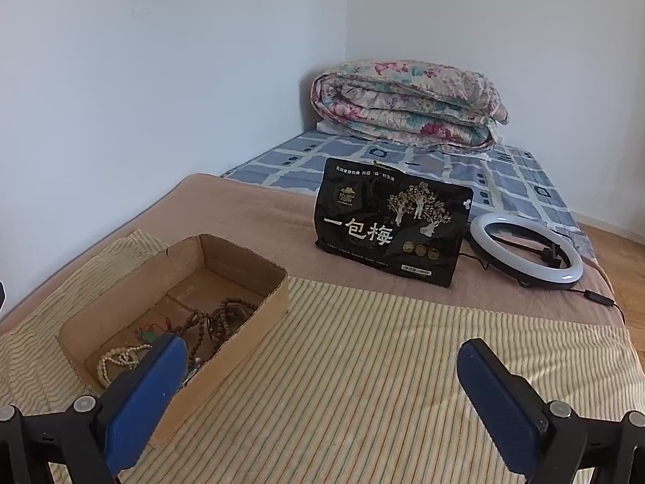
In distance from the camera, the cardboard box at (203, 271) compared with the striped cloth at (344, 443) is farther.
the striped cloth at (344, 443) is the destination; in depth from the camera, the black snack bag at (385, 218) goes closer
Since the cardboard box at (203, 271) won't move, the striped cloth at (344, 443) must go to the left in the image to meet it.
